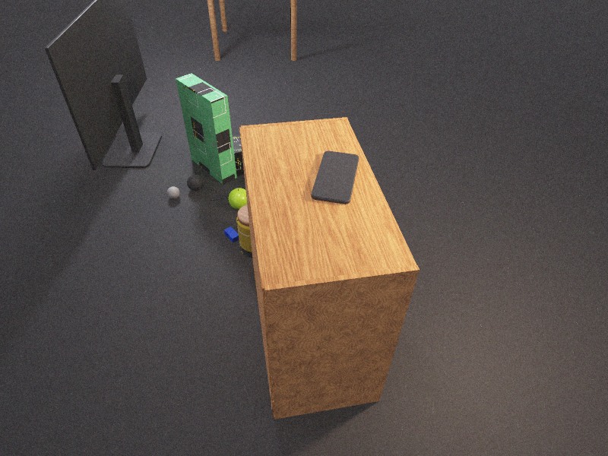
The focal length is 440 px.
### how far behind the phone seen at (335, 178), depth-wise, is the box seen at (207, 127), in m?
0.6 m

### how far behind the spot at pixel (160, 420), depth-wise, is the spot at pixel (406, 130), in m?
0.8 m

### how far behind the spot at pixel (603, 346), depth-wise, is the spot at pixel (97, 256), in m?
0.2 m

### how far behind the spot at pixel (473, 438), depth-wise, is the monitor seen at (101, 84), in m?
0.4 m

